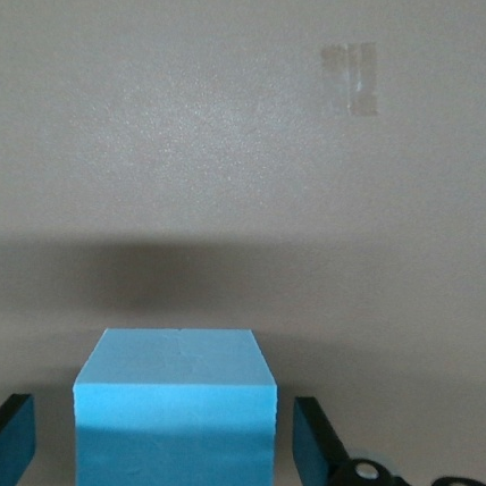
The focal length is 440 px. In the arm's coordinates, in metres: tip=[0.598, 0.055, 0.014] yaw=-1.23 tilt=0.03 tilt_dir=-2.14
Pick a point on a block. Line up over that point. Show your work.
Block: pixel (175, 417)
Spot straight below the gripper: (165, 405)
Error right in the picture ≈ 0.004 m
Error up in the picture ≈ 0.012 m, after correcting for the viewing angle (in raw pixels, the point is below the landing spot)
Picture right, in the arm's axes = (cos(yaw), sin(yaw)) = (cos(-1.23), sin(-1.23)) = (0.334, -0.942)
Picture up, in the arm's axes = (-sin(yaw), cos(yaw)) = (0.942, 0.334)
Move = error right · picture right + error up · picture up = 0.004 · (0.334, -0.942) + 0.012 · (0.942, 0.334) = (0.013, 0.000) m
Goal = tip + move = (0.598, 0.055) + (0.013, 0.000) = (0.611, 0.055) m
Distance to move = √(0.013² + 0.000²) = 0.013 m
Already lined up (within 0.02 m)? 0.013 < 0.02, so yes
